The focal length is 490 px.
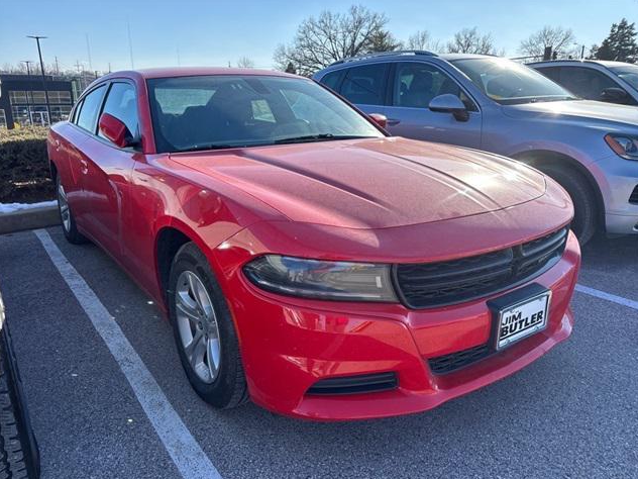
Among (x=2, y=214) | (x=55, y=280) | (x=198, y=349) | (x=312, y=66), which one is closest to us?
(x=198, y=349)

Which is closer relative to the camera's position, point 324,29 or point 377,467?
point 377,467

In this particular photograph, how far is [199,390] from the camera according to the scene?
7.47 ft

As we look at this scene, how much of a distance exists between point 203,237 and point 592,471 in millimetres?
1761

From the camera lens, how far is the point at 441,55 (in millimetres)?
5309

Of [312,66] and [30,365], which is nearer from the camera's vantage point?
[30,365]

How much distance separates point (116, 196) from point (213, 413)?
1.49 metres

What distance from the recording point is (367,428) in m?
2.13

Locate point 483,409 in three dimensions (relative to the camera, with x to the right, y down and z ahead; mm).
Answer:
(744, 772, 2239)

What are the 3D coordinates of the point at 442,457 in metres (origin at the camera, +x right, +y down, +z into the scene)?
(0.49, 0.87, 1.97)

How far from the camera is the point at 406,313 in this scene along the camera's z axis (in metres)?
1.73

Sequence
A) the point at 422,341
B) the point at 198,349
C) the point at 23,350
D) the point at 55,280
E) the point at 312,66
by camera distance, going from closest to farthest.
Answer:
the point at 422,341 < the point at 198,349 < the point at 23,350 < the point at 55,280 < the point at 312,66

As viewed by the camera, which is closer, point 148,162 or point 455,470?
point 455,470

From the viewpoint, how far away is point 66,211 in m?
4.77

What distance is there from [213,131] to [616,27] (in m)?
59.5

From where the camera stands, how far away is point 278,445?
204cm

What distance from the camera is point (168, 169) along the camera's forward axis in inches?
95.3

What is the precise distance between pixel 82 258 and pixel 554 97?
477cm

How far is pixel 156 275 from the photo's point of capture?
2613 mm

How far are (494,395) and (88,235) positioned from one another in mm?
3276

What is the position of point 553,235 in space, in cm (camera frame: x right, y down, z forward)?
(107, -2, 224)

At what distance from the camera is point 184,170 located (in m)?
2.36

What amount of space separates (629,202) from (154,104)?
140 inches
